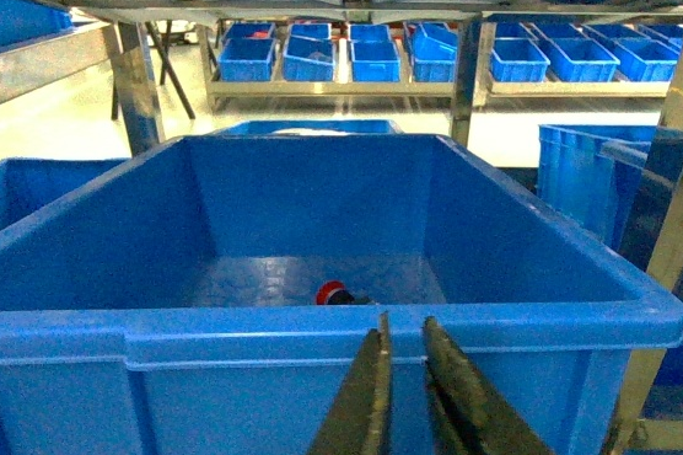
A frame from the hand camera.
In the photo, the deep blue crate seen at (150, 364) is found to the left of the gripper.
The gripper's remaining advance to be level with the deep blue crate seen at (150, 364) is 7 centimetres.
